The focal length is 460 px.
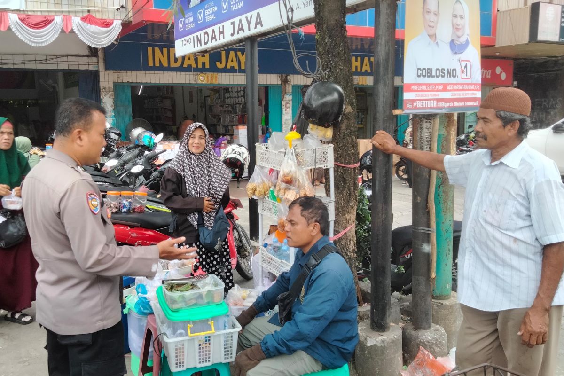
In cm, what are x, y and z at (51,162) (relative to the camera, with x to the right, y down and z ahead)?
(-101, -11, 201)

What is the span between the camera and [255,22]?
468cm

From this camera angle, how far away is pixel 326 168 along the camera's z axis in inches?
131

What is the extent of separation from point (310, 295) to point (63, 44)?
9.25 meters

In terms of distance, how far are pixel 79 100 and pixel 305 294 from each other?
145 centimetres

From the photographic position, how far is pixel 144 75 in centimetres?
1038

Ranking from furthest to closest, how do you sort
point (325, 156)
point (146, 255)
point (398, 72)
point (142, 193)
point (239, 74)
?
point (398, 72)
point (239, 74)
point (142, 193)
point (325, 156)
point (146, 255)

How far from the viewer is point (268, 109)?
12.4 m

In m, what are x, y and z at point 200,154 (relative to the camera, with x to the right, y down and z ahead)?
(-0.67, -0.27, 3.79)

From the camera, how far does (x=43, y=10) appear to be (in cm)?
888

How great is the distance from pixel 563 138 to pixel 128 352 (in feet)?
32.3

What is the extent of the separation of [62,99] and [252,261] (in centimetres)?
917

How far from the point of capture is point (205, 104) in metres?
13.7

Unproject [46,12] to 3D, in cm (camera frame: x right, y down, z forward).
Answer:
(-459, -342, 895)

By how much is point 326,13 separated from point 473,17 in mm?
993

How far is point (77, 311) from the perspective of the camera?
2.02 metres

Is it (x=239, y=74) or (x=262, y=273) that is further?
(x=239, y=74)

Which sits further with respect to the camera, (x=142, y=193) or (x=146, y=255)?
(x=142, y=193)

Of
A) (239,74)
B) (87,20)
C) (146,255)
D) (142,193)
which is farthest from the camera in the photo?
(239,74)

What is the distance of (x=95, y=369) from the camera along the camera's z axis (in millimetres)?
2115

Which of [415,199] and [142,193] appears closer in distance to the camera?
[415,199]

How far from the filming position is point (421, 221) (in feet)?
10.4

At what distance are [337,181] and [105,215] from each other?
1.69 meters
